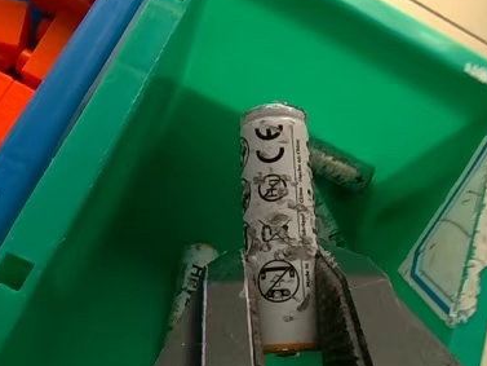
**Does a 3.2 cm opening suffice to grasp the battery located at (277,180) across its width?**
Yes.

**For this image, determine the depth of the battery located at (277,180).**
11.0 cm.

